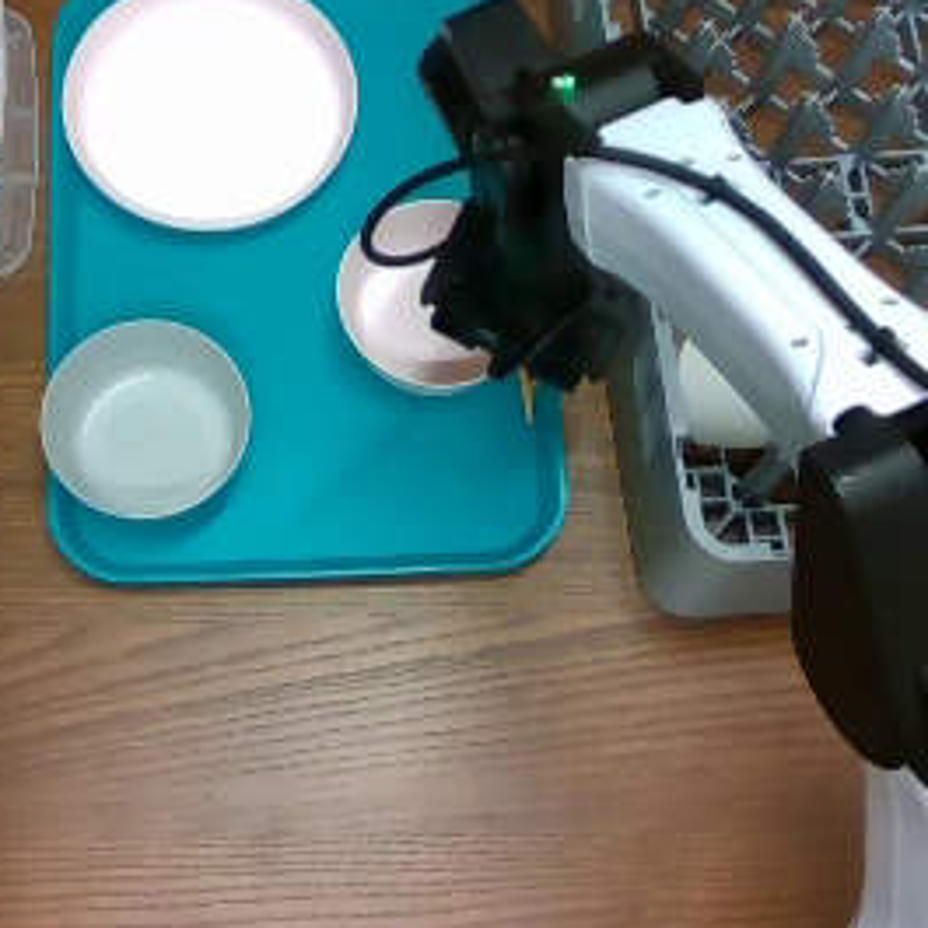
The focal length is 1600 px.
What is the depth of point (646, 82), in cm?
63.2
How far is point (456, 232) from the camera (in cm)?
82.2
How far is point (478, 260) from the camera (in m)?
0.82
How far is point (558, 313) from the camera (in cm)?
77.3
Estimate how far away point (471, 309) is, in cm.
80.7
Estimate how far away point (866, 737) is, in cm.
53.6
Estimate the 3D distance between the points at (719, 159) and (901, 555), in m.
0.18
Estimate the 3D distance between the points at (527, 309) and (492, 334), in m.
0.04
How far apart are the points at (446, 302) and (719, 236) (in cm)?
25.1
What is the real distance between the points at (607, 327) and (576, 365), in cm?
2.7
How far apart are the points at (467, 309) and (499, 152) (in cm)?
17.0
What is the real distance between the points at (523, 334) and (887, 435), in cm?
32.0
